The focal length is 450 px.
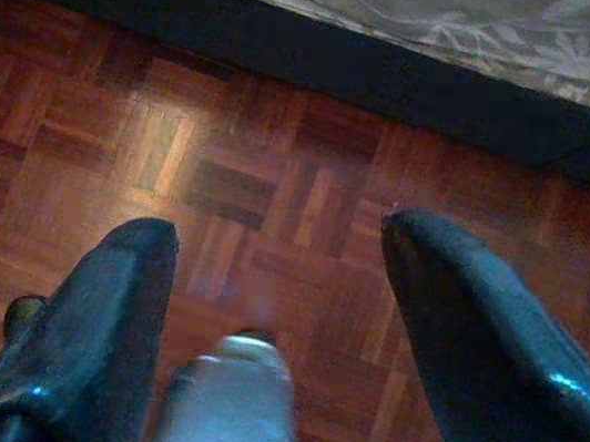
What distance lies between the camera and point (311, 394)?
67.7 cm

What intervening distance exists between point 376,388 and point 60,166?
1.892 ft

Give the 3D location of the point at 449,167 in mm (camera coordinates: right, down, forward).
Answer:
(239, -83, 709)

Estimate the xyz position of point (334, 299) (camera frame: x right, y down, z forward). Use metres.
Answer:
(0.057, 0.118, 0.683)

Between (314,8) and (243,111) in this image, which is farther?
(243,111)

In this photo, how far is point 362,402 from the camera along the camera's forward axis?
67.9cm

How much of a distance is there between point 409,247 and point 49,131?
70.8 centimetres

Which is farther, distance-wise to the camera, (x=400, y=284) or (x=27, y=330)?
(x=400, y=284)

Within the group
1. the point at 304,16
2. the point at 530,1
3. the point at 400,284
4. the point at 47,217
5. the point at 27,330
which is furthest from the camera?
the point at 47,217

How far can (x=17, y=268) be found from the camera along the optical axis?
645 millimetres

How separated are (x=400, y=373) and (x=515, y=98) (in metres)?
0.416

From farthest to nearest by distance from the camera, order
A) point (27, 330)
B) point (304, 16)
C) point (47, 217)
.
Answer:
point (47, 217) → point (304, 16) → point (27, 330)

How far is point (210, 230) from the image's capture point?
673mm

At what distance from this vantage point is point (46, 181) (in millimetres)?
655

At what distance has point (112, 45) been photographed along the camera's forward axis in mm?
671

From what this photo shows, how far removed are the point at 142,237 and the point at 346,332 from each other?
0.633 m

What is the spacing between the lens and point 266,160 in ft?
2.247

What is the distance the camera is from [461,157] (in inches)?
27.97

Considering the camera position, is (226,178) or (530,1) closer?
(530,1)

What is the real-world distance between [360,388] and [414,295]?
63.7 cm

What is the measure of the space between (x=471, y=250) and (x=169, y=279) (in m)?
0.061

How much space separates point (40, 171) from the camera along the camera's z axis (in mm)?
655

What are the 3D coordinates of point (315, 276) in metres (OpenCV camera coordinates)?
(0.029, 0.083, 0.684)
